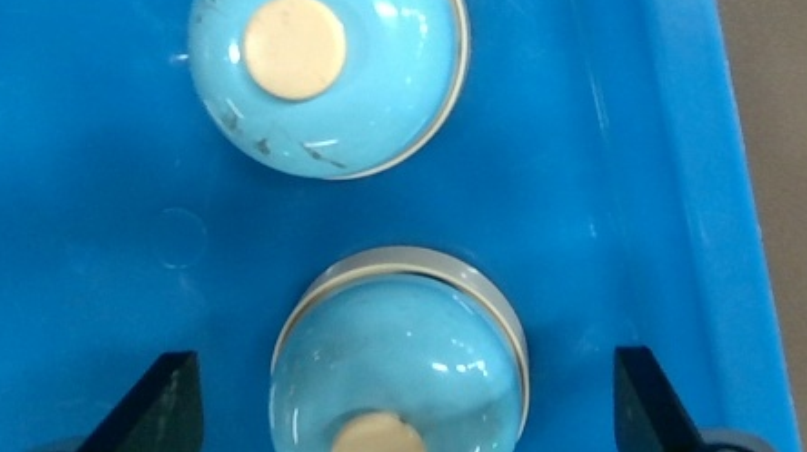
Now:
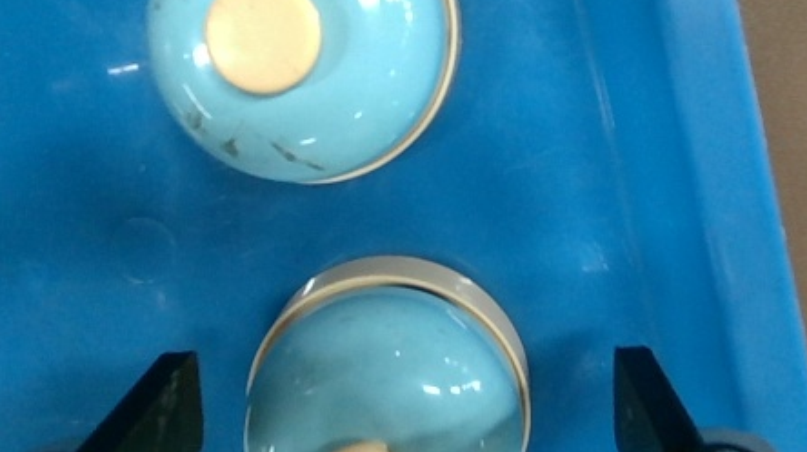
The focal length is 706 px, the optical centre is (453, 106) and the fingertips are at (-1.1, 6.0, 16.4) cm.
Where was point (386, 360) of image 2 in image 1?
[399, 340]
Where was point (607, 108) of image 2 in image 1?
[603, 109]
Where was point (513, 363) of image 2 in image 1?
[513, 344]
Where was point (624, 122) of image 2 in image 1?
[617, 124]
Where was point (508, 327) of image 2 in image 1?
[509, 312]
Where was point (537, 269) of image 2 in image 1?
[536, 259]
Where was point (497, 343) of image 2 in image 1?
[499, 326]
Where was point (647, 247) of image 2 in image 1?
[637, 241]
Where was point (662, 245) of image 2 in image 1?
[650, 240]
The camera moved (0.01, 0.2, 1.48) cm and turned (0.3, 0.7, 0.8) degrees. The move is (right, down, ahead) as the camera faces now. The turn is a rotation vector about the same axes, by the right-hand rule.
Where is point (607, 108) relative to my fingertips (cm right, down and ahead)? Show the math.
In image 1: (603, 109)
Lens distortion: small, but there's too little parallax to triangulate reliably
Estimated depth ≈ 15.6 cm
Right of the camera = (x - centre x) * depth / focal length = (607 - 453) * 15.6 / 706 = 3.4 cm
Down from the camera = (y - centre y) * depth / focal length = (108 - 106) * 15.6 / 706 = 0.0 cm
From the fingertips = (right, down, depth) - fingertips = (3.4, 0.0, 15.6) - (-1.1, 6.0, 16.4) = (4.5, -6.0, -0.8) cm
Between the fingers? no
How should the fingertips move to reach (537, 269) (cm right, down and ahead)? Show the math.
In image 1: (536, 259)
Lens distortion: small
Without the rotation = (536, 259) rotated by (-0.3, -0.7, -0.8) degrees = (530, 262)
Parallax in x = 530 - 537 = -7 px, too small to triangulate
Estimated depth ≈ 16.2 cm
Right of the camera = (x - centre x) * depth / focal length = (537 - 453) * 16.2 / 706 = 1.9 cm
Down from the camera = (y - centre y) * depth / focal length = (269 - 106) * 16.2 / 706 = 3.7 cm
From the fingertips = (right, down, depth) - fingertips = (1.9, 3.7, 16.2) - (-1.1, 6.0, 16.4) = (3.0, -2.3, -0.2) cm
Between the fingers? no
